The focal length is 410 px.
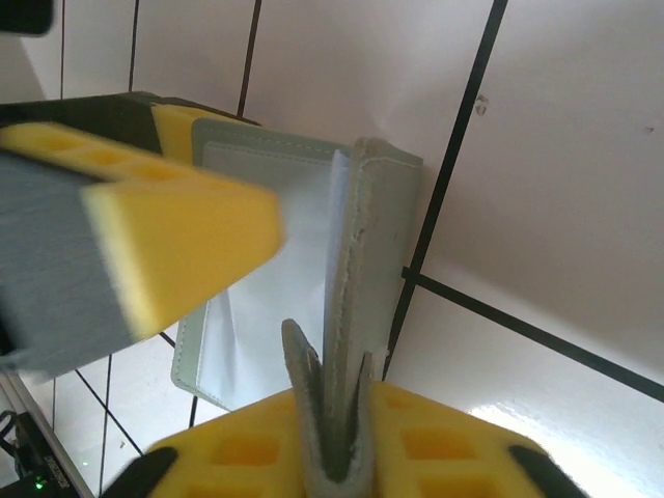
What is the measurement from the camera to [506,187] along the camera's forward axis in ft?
0.379

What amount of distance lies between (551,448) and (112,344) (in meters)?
0.119

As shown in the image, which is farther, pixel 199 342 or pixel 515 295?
pixel 199 342

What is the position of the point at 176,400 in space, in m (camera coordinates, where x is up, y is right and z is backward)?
(-0.087, -0.091, -0.240)

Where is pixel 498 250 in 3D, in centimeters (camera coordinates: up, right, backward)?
(0.1, 4.8, -11.9)

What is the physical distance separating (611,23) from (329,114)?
0.086 m

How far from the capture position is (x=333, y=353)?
0.083 metres

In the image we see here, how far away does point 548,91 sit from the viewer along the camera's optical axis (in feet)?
0.349

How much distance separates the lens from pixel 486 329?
12.3 centimetres

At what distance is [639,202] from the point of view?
0.097 m

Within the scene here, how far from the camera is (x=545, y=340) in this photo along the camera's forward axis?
0.114 metres

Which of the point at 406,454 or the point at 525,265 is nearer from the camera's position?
the point at 406,454

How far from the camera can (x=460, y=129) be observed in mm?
122

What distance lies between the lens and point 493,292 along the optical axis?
12.1cm

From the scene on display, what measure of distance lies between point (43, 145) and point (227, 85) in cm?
10.7

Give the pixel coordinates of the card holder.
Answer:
(374, 229)

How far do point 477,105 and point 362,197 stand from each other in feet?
0.187

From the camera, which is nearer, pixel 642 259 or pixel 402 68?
pixel 642 259
